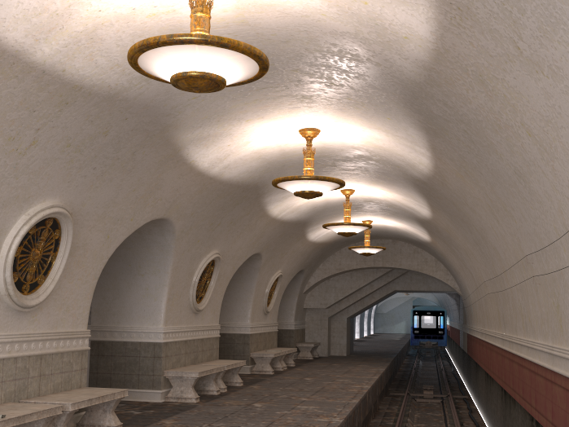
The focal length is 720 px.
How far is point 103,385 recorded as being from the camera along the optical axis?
12.0m

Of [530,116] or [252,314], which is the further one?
[252,314]

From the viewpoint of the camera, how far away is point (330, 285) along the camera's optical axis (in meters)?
25.0

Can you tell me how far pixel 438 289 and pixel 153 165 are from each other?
60.5ft

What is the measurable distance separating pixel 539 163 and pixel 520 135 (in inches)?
10.1

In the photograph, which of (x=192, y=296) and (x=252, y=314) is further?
(x=252, y=314)

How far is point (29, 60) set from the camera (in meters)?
5.90

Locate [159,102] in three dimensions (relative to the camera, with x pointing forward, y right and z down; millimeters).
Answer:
(7752, -1328, -1182)

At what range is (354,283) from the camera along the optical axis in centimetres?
2483

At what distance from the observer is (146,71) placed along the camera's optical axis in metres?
5.32

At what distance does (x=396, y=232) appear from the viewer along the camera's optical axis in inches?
845

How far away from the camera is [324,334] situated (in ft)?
83.7

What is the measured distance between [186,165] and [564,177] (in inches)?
227

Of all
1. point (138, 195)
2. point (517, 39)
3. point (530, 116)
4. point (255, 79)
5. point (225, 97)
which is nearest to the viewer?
point (517, 39)

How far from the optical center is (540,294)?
7803 mm

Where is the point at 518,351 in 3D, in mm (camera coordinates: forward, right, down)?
(10043, 3285, 1934)

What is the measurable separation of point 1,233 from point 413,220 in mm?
11592

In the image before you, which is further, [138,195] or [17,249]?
[138,195]

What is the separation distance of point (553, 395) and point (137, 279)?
7037 millimetres

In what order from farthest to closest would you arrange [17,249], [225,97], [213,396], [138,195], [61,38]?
[213,396], [138,195], [225,97], [17,249], [61,38]

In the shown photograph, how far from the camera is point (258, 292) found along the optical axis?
59.6 feet

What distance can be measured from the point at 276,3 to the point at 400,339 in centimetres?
4144

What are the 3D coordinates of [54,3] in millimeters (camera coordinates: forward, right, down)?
(5432, -1705, -1555)
